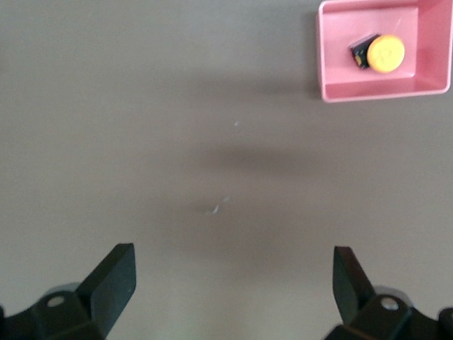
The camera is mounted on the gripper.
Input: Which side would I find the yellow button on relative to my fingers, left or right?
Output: Right.
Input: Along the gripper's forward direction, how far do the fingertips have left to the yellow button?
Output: 20.7 cm.
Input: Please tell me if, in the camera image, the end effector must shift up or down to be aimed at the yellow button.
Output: Up.
